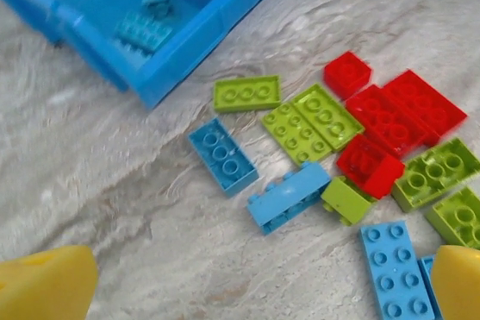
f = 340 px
In this image, the green brick seen at (447,165) sits on the gripper's right.
Along the tool axis, the blue brick seen at (402,296) sits beyond the tool tip by 3 in.
Measured along the approach axis, the fingertips are short of the green brick seen at (447,165) by 6 in.
The red lego seen at (419,98) sits 9 in from the gripper's fingertips.
Lining the jaws up with the blue brick seen at (402,296) requires a translation of 4 in right and 5 in down.
